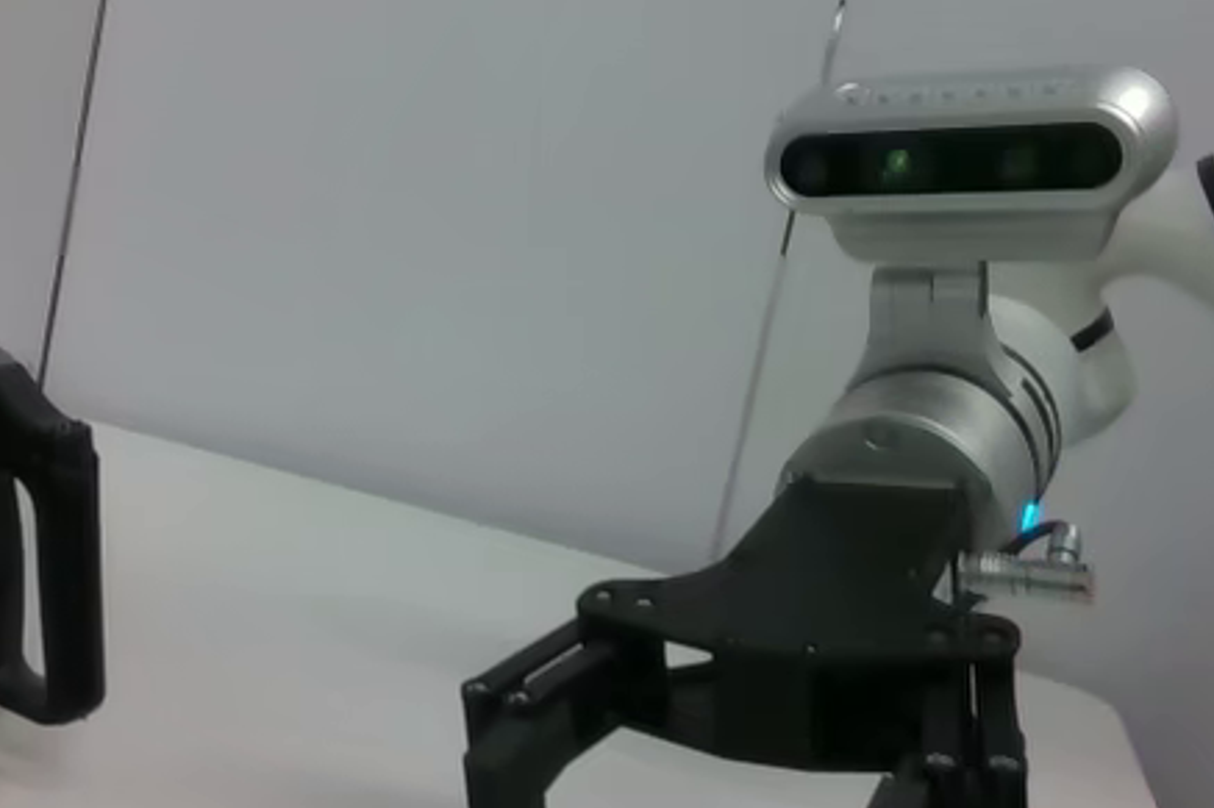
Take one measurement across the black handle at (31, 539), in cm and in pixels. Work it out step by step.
Real span ~ 11.1 cm
Edges: (10, 359), (53, 723)
Apparent span = sqrt((53 - 10)**2 + (723 - 359)**2) = 367 px
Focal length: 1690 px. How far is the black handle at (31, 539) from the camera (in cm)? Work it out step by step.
Distance = focal length * real span / apparent span = 1690 * 11.1 / 367 = 51.1 cm
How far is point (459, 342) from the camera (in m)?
0.914
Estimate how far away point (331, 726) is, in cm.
60.1
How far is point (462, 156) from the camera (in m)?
0.898
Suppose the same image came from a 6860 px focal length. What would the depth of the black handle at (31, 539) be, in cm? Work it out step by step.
Distance = focal length * real span / apparent span = 6860 * 11.1 / 367 = 207.5 cm
